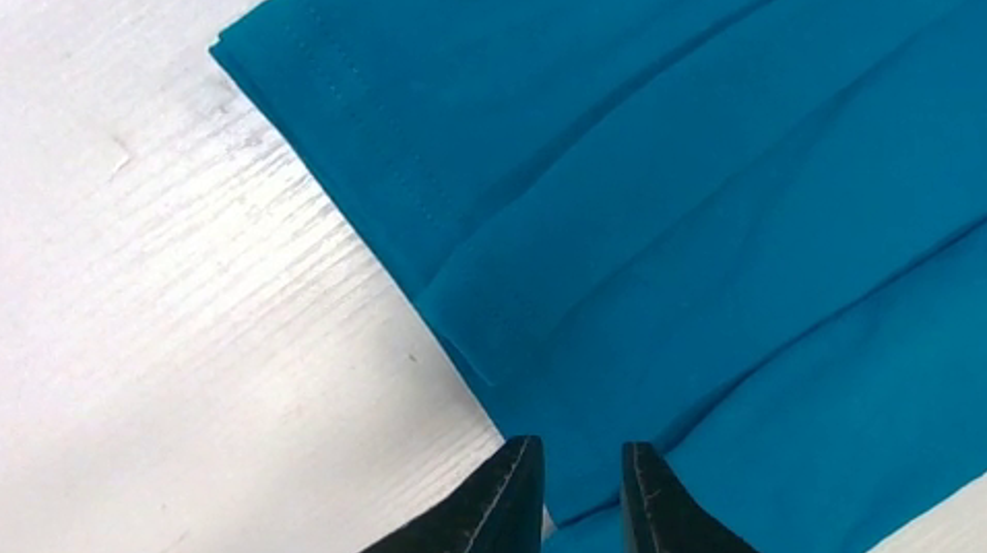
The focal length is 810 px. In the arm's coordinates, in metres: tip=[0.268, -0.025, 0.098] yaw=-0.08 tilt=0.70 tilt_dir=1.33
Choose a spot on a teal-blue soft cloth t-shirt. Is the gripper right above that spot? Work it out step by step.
Teal-blue soft cloth t-shirt: at (796, 172)
Going straight down, the gripper lands at: (553, 370)
Error right in the image ≈ 0.067 m
Error up in the image ≈ 0.056 m
Image right, in the arm's axes = (cos(yaw), sin(yaw)) = (cos(-0.08), sin(-0.08)) = (0.997, -0.080)
Image up, in the arm's axes = (-sin(yaw), cos(yaw)) = (0.080, 0.997)
Move = error right × image right + error up × image up = 0.067 × (0.997, -0.080) + 0.056 × (0.080, 0.997) = (0.071, 0.050) m
Goal = tip + move = (0.268, -0.025) + (0.071, 0.050) = (0.339, 0.025) m
Length of the move = √(0.071² + 0.050²) = 0.087 m
Lined up (within 0.02 m)? 0.087 ≥ 0.02, so no
